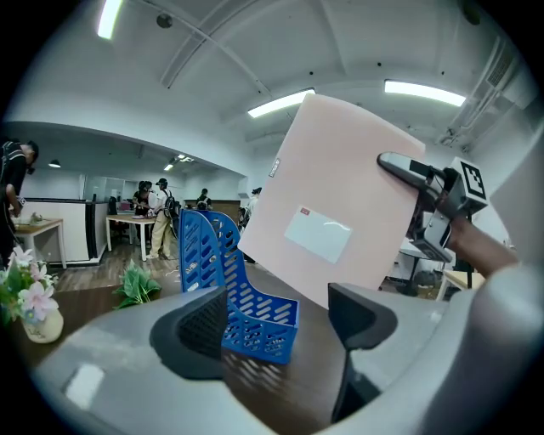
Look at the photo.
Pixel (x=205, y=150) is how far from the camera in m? 2.332 m
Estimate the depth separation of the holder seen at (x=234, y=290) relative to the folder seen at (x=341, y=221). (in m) 0.096 m
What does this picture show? A gripper holds up a pale pink folder above a dark table in a large room, with people working at other tables in the background.
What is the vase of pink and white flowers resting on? The vase of flowers is on the dark table.
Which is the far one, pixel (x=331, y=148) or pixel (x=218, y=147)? pixel (x=218, y=147)
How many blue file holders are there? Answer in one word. One
